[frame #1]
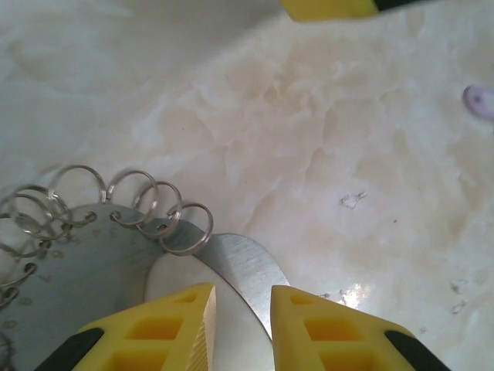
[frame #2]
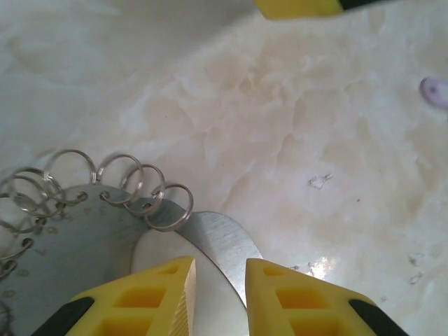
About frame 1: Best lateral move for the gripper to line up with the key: right.
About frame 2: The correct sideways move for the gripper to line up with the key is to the right.
